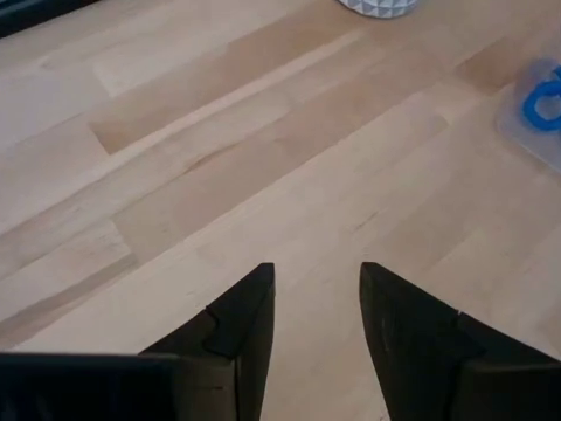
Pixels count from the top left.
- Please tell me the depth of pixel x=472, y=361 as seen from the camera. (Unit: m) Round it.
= 0.06
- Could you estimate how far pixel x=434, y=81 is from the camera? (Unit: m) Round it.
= 0.40
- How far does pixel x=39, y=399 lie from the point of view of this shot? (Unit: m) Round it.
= 0.04
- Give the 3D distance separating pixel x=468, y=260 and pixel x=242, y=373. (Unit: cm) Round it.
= 33
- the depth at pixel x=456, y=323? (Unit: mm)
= 70
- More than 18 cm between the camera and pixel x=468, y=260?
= Yes
